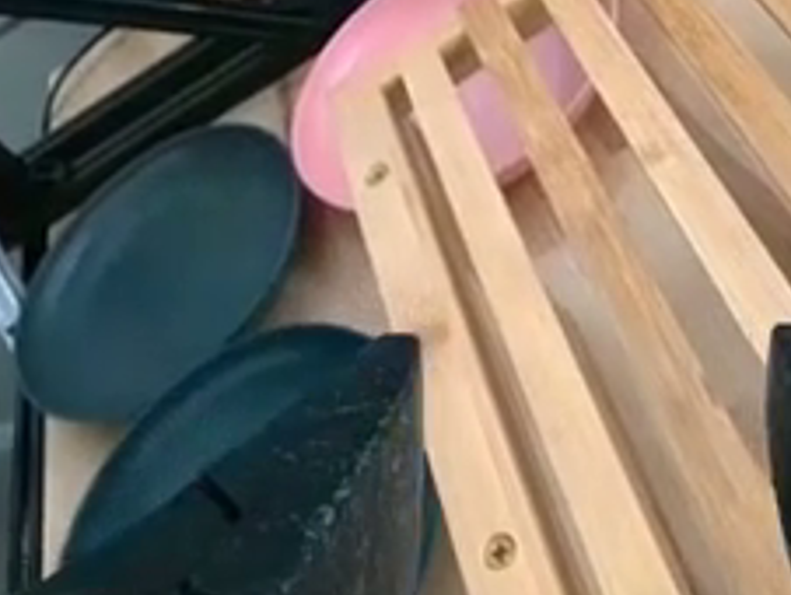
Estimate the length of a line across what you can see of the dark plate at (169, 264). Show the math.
True size ≈ 19.3 cm
Edge pixels: (24, 391), (288, 161)
Size in the image = √((288 − 24)² + (391 − 161)²) = 350 px
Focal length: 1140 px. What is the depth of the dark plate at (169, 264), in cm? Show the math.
Distance = focal length × true size ÷ size in the image = 1140 × 19.3 ÷ 350 = 62.9 cm
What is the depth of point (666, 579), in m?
0.239
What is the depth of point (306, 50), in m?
0.745
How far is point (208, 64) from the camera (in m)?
0.772
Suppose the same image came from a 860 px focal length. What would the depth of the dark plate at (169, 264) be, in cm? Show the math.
Distance = focal length × true size ÷ size in the image = 860 × 19.3 ÷ 350 = 47.4 cm
